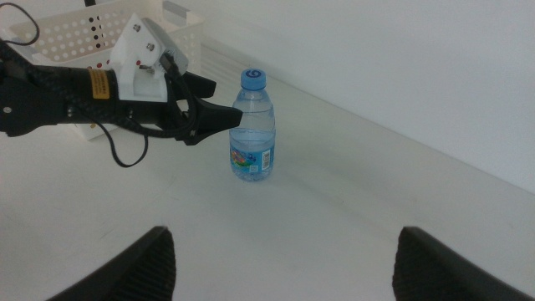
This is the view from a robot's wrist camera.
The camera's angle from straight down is 51°.
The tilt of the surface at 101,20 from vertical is 3°.
